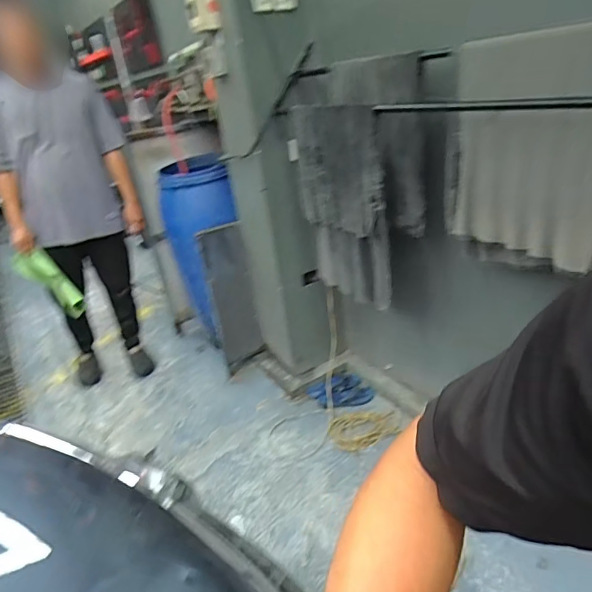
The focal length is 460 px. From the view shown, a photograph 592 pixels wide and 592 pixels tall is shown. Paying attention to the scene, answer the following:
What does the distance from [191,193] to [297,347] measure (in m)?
0.806

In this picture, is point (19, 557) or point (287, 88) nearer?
point (19, 557)

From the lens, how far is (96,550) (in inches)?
32.67

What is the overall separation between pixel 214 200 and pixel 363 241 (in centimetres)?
77.6

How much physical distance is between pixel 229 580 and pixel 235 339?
5.196ft

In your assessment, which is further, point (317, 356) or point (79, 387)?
point (79, 387)

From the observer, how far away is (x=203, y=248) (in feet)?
6.446

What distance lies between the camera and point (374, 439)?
1716mm

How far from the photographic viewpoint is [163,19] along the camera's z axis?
2379mm

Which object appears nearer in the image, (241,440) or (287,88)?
(287,88)

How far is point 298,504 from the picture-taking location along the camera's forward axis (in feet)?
5.159

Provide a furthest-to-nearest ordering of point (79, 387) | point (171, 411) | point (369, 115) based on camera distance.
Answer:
point (79, 387) > point (171, 411) > point (369, 115)

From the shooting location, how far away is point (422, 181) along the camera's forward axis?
133.7 cm

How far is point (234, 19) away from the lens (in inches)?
57.86

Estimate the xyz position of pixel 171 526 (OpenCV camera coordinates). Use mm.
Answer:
(-169, 314, 628)

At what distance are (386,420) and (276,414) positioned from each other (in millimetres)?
464

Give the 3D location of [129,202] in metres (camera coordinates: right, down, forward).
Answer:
(-0.749, -0.423, 2.074)

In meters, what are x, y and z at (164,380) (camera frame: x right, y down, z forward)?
(-0.632, 0.408, 2.220)

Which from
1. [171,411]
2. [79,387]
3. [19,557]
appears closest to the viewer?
[19,557]

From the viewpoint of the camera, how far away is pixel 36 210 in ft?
5.985

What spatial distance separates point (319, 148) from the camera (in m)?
1.477

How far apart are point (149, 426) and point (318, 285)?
3.069ft

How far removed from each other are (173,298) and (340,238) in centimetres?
116.3
